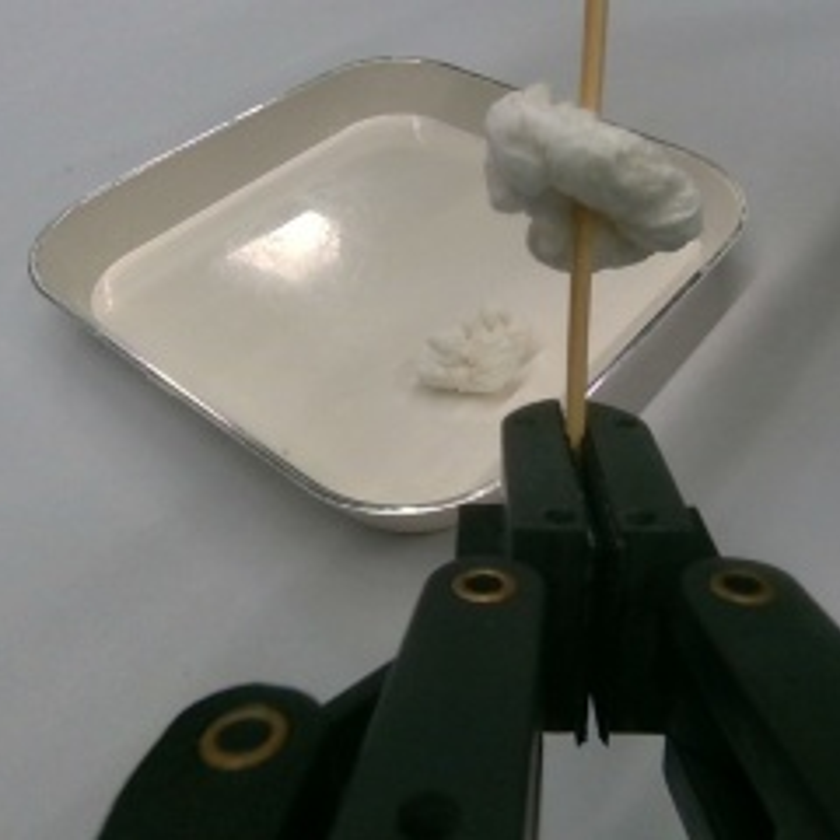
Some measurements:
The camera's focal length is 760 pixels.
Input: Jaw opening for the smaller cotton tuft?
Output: Roughly 2.1 centimeters.
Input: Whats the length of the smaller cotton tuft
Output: I make the smaller cotton tuft about 3.2 centimeters.
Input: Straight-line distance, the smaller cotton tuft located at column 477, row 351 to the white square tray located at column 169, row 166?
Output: They're about 11.3 centimeters apart.
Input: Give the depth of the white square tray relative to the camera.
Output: Somewhere near 22.1 centimeters.
